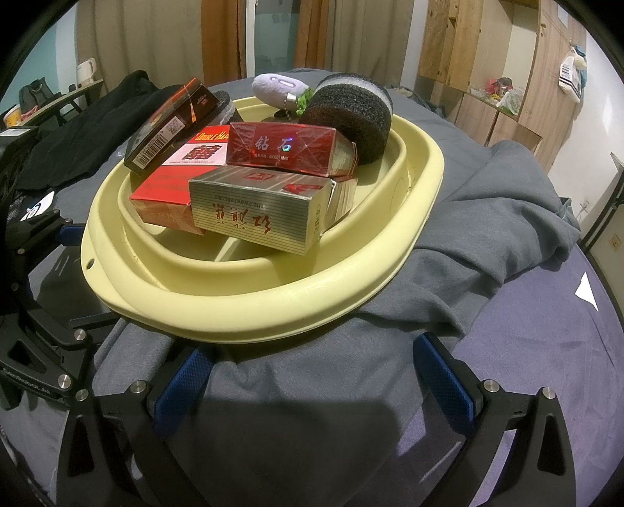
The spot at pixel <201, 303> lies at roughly 0.075 m from the camera.
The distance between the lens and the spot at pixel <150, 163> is 0.143 m.
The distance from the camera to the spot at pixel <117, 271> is 0.082 m.
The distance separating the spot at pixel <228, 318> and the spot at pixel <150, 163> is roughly 0.152 m.
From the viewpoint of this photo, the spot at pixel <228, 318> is 0.073 m away.
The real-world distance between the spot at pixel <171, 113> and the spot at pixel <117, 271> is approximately 0.121 m.
